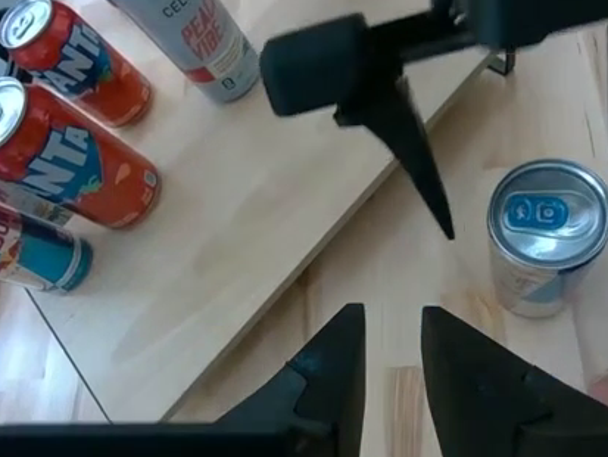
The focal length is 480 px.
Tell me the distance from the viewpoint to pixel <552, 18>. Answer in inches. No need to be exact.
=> 4 inches
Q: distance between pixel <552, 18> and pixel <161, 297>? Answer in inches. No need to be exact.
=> 13 inches
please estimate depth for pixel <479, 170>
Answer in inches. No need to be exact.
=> 14 inches
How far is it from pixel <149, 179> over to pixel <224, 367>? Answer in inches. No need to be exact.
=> 6 inches
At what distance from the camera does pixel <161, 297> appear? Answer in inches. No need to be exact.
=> 15 inches
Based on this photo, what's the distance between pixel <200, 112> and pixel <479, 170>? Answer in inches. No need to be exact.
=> 9 inches
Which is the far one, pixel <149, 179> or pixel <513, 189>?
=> pixel <149, 179>
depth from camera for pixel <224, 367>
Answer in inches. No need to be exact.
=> 15 inches
